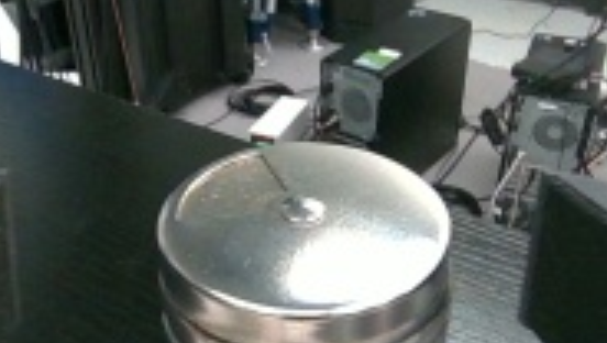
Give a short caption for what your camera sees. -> Shiny metal container near computer equipment
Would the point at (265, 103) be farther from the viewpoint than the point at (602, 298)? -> Yep
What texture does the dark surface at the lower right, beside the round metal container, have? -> Ridged, with thin parallel lines
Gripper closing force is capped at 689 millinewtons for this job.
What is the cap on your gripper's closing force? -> 689 millinewtons
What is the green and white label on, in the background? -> It is on top of a black computer tower.
